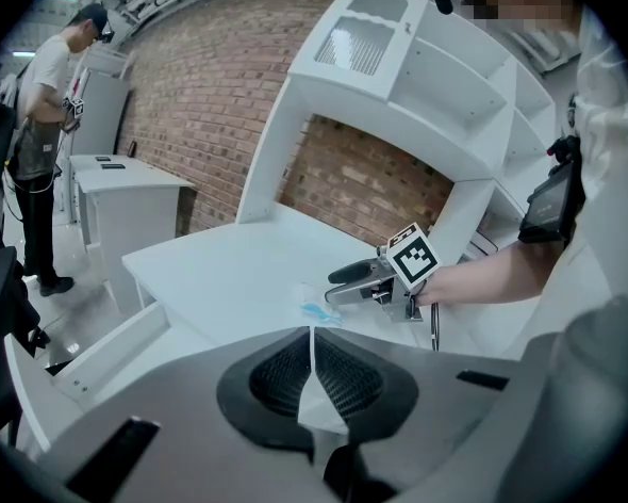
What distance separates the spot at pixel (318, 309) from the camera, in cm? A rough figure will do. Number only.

29

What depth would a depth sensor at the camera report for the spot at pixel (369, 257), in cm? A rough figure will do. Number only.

69

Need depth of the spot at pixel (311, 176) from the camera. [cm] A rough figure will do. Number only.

71

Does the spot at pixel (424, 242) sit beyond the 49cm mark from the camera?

no

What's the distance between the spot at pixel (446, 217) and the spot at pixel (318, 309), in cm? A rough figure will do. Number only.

63

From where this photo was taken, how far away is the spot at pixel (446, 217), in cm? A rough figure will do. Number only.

53

